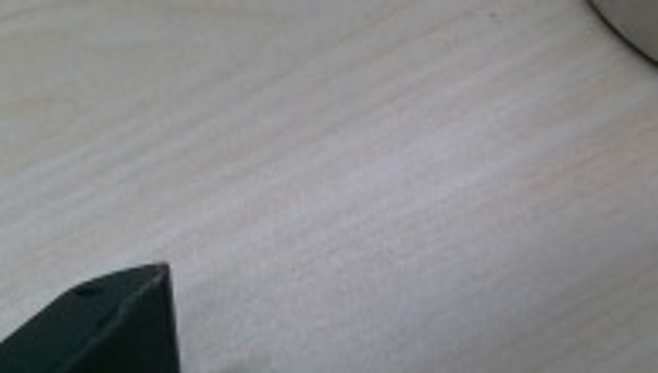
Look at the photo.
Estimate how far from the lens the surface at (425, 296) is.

0.124 m.

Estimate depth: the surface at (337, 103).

0.150 m.

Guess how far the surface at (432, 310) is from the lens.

0.123 m.

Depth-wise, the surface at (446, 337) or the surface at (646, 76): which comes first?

The surface at (446, 337).

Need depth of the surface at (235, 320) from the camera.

0.127 m.

